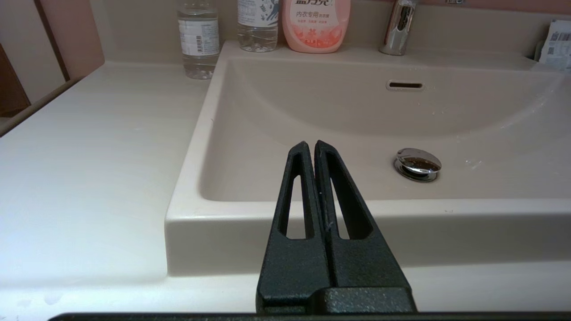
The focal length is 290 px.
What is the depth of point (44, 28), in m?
0.488
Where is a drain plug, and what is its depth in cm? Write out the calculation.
Location: (417, 164)
Edge pixels: (395, 158), (439, 171)
Size in pixels = √((439 − 395)² + (171 − 158)²) = 46 px
Actual size ≈ 6.3 cm
Depth = focal length × actual size / size in pixels = 290 × 6.3 / 46 = 39.7 cm
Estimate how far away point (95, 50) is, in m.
0.522
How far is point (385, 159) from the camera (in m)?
0.452
